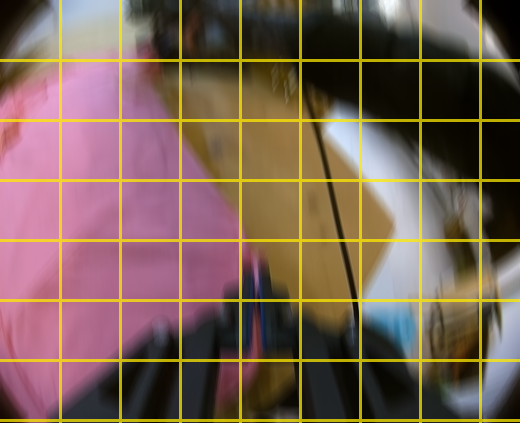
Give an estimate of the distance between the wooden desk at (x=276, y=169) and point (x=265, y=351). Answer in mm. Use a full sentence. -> The actual distance between the wooden desk at (x=276, y=169) and point (x=265, y=351) is close to 209 mm.
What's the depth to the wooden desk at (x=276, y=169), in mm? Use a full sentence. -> The estimated depth of the wooden desk at (x=276, y=169) from the camera is 238 mm.
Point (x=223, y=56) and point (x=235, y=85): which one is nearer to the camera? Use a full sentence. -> Between point (x=223, y=56) and point (x=235, y=85), the one that comes first in depth is point (x=223, y=56).
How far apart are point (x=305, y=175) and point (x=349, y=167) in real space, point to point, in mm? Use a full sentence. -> A string stretched from point (x=305, y=175) to point (x=349, y=167) would measure 130 mm.
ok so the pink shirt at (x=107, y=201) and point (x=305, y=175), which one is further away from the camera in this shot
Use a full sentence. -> Of the pink shirt at (x=107, y=201) and point (x=305, y=175), the one farther from the camera is point (x=305, y=175).
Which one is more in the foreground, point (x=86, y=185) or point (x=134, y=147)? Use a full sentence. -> From the camera's viewpoint, the closer of point (x=86, y=185) and point (x=134, y=147) is point (x=86, y=185).
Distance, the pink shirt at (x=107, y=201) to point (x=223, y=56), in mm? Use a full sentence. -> Point (x=223, y=56) lies at a distance from the pink shirt at (x=107, y=201) of about 187 mm.
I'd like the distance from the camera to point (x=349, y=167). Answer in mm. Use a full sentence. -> Measured from the camera, point (x=349, y=167) is 329 mm away.
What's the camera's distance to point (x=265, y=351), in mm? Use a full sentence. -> Relative to the camera, point (x=265, y=351) sits at a depth of 62 mm.
